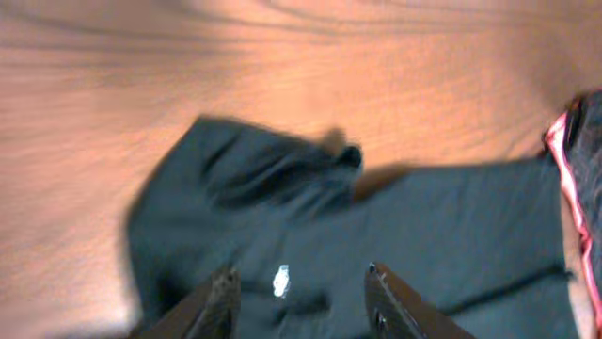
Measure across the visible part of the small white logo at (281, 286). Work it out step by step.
True span ~ 2.8 cm
Opposite edges: (281, 266), (281, 297)
Span in the image = 297 - 266 = 31 px
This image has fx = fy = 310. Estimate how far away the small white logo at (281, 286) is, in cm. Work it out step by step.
Distance = focal length * true span / span in the image = 310 * 2.8 / 31 = 28.0 cm
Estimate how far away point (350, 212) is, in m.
0.313
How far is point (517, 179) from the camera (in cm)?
41.9
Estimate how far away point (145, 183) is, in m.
0.242
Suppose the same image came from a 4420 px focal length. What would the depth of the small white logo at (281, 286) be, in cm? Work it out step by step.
Distance = focal length * true span / span in the image = 4420 * 2.8 / 31 = 399.2 cm
